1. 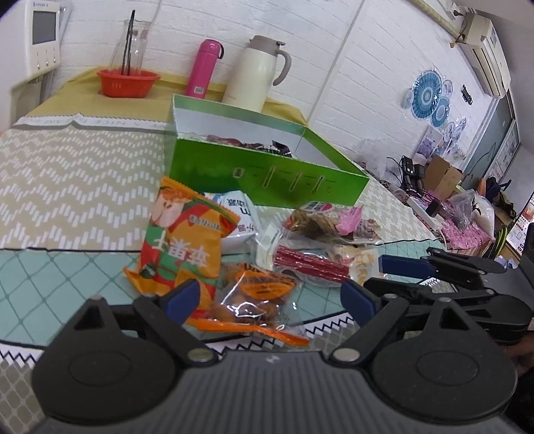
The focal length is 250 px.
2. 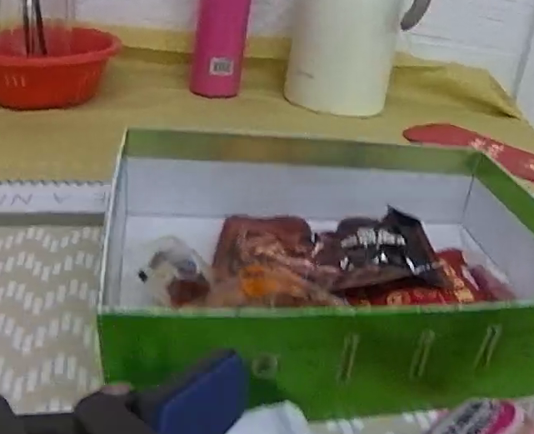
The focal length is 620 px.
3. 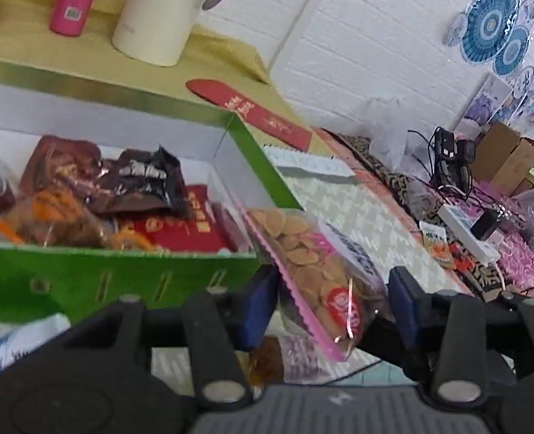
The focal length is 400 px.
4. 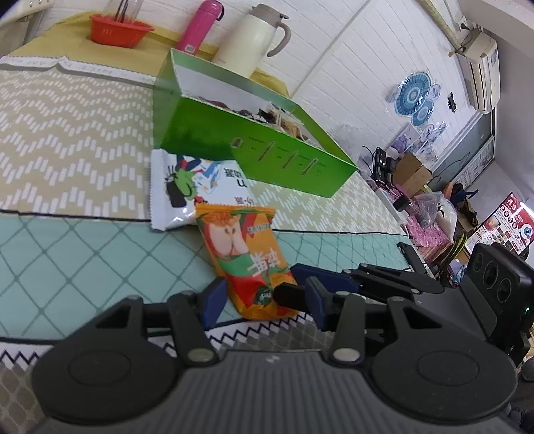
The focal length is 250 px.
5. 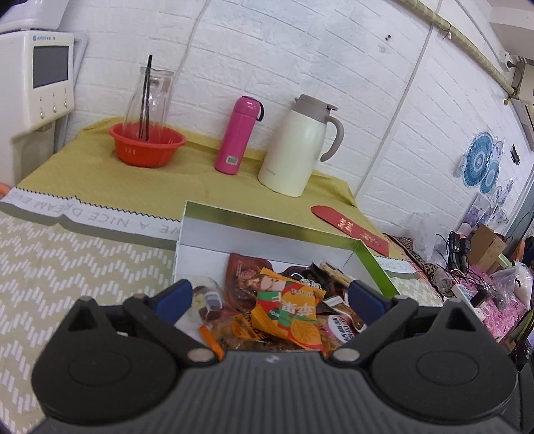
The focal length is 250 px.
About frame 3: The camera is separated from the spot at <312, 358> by 10in.
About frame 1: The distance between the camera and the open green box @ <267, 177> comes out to 11in.
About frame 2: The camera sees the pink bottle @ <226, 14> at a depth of 28in.
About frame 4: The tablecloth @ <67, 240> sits 4in from the camera.
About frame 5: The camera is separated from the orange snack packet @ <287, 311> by 9in.
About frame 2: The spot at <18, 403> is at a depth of 11in.
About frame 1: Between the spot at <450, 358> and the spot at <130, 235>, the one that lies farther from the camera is the spot at <130, 235>.
